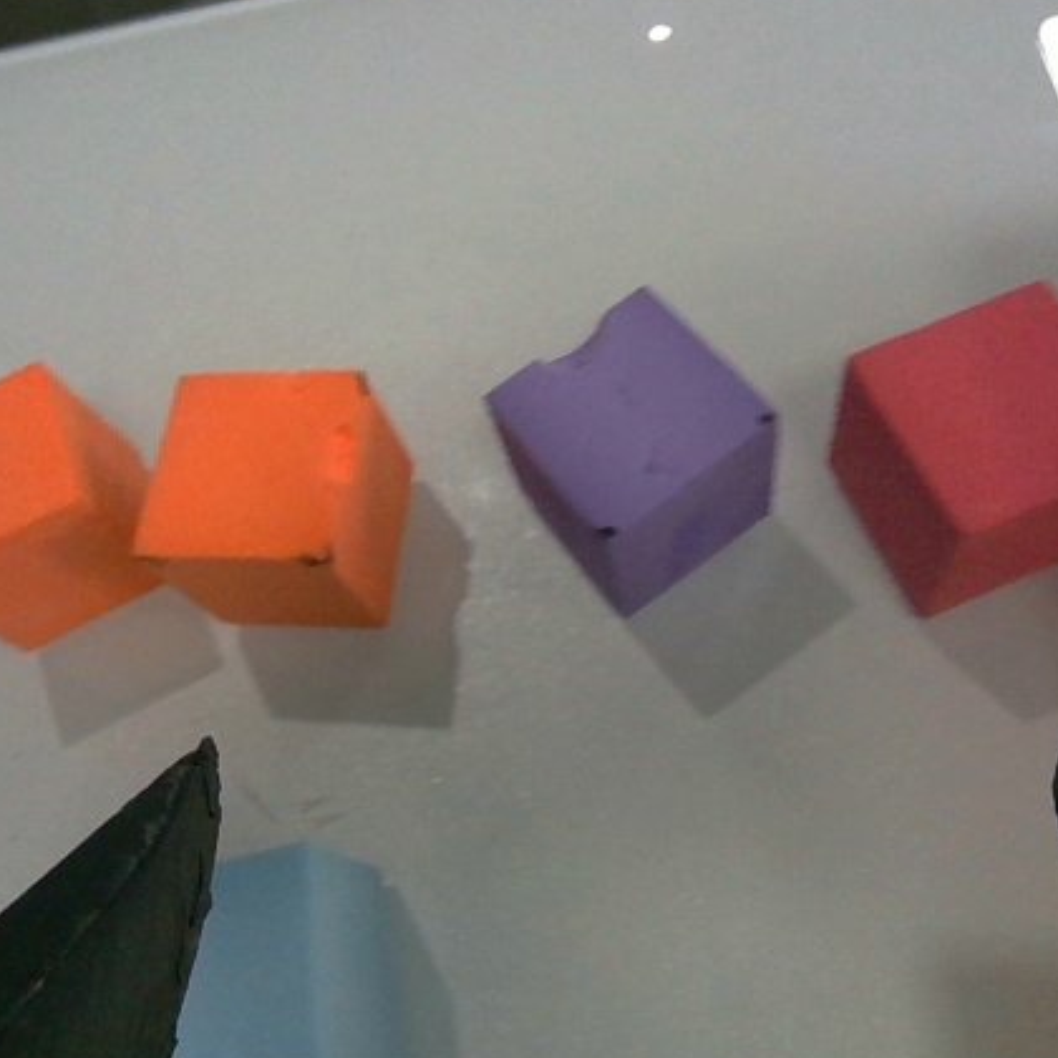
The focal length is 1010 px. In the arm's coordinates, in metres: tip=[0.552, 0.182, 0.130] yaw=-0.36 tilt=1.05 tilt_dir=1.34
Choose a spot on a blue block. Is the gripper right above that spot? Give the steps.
Blue block: at (290, 1031)
Going straight down, the gripper lands at: (694, 973)
Gap right in the image ≈ -0.086 m
Gap up in the image ≈ -0.018 m
Image right, in the arm's axes = (cos(yaw), sin(yaw)) = (cos(-0.36), sin(-0.36)) = (0.936, -0.352)
Image up, in the arm's axes = (-sin(yaw), cos(yaw)) = (0.352, 0.936)
Move = gap right * image right + gap up * image up = -0.086 * (0.936, -0.352) + (-0.018) * (0.352, 0.936) = (-0.087, 0.013) m
New position = tip + move = (0.552, 0.182) + (-0.087, 0.013) = (0.465, 0.195) m
Distance to move = sqrt((-0.087)^2 + 0.013^2) = 0.088 m
Lined up (within 0.02 m)? 0.088 >= 0.02, so no
